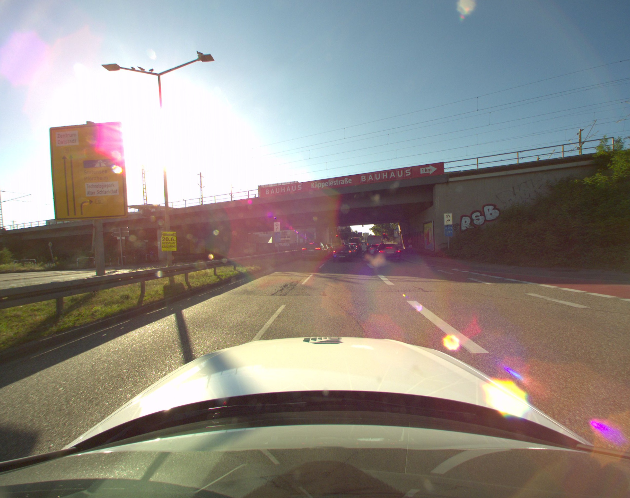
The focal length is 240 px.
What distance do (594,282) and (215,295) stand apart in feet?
39.4

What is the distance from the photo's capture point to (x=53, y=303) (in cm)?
567

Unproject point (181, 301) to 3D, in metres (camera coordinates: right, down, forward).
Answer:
(-3.80, 1.47, 6.51)

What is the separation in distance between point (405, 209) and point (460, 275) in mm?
19179

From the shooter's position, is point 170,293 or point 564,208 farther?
point 564,208

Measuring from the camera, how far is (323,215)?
29597 mm

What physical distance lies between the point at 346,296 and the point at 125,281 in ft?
18.8

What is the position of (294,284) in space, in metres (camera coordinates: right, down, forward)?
(-0.96, 1.37, 8.95)

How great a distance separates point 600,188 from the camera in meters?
12.6

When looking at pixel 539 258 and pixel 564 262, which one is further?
pixel 539 258

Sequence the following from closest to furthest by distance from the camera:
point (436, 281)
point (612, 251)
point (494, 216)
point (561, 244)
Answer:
point (436, 281) < point (612, 251) < point (561, 244) < point (494, 216)

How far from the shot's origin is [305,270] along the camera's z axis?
13.6m

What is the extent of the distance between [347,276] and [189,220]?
29.5 metres

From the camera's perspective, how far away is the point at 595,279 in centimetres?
785

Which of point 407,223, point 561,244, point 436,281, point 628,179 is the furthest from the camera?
point 407,223

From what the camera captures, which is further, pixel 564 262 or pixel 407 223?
pixel 407 223

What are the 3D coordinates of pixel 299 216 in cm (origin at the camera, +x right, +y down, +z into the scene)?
(-251, -387, 2960)

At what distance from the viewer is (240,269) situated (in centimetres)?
1250

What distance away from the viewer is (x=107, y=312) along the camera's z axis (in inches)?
193

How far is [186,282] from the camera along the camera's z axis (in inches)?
332

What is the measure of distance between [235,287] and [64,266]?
27800 millimetres

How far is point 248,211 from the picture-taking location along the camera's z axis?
29063 mm

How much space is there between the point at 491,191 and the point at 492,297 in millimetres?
16382
